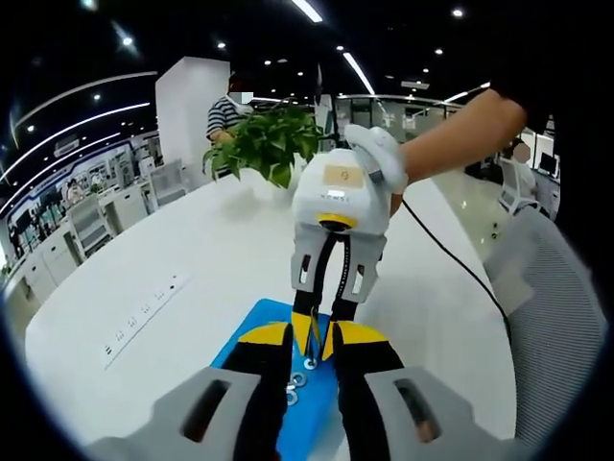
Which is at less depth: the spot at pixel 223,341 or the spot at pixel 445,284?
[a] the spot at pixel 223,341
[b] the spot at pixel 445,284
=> [a]
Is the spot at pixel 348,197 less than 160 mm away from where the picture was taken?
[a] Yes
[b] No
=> [a]
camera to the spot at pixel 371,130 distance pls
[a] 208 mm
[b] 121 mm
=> [b]
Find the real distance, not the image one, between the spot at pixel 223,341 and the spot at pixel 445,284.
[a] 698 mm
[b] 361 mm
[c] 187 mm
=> [b]
